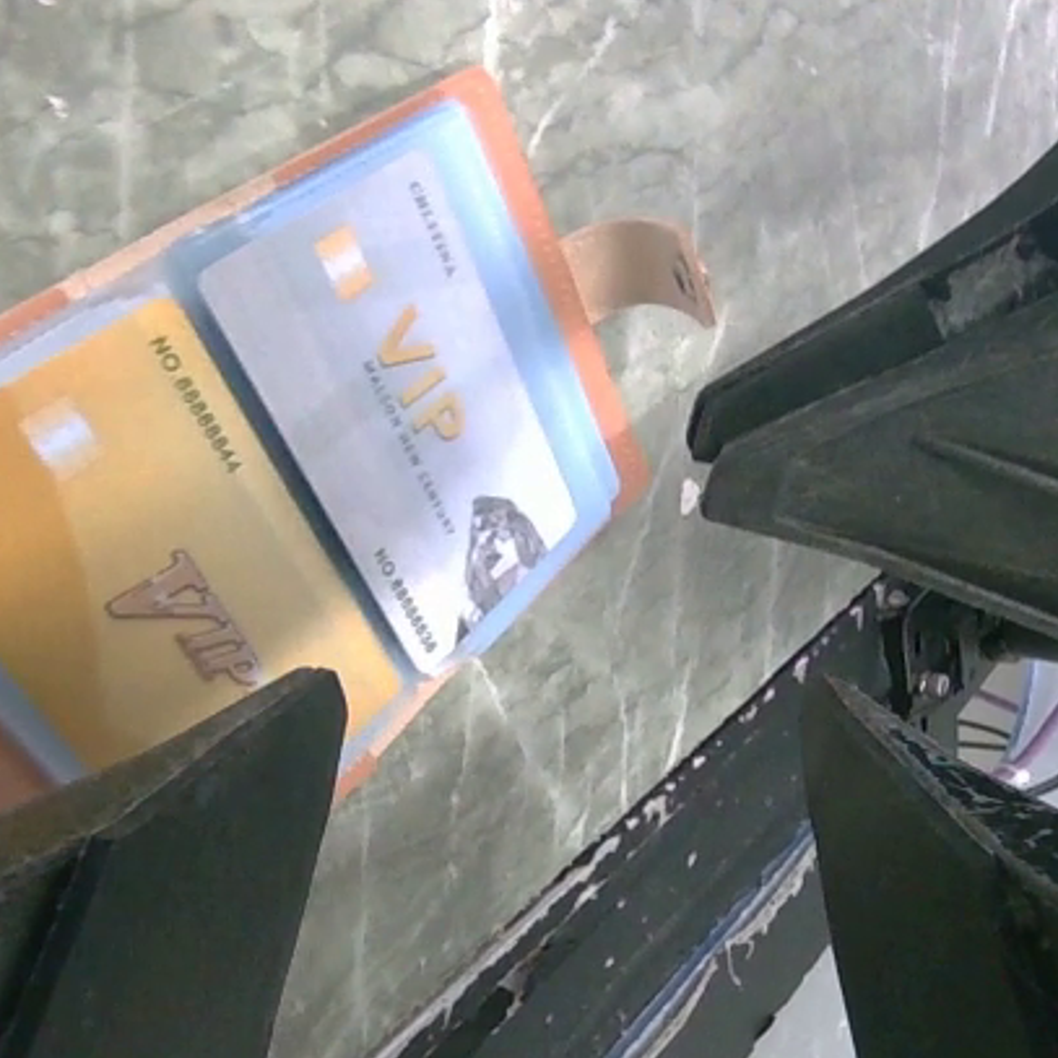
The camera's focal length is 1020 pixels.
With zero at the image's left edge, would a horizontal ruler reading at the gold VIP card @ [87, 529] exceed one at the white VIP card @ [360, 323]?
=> no
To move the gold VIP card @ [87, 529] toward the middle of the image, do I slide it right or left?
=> right
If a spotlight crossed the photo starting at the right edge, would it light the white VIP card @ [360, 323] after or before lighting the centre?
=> after
